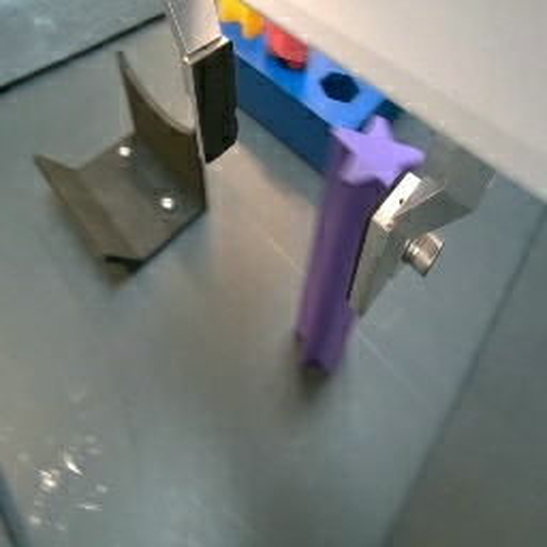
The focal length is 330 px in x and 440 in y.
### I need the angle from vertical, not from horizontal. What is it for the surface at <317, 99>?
89 deg

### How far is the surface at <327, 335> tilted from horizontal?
88 deg

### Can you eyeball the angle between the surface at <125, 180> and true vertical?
90 deg

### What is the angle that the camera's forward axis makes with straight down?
35 deg

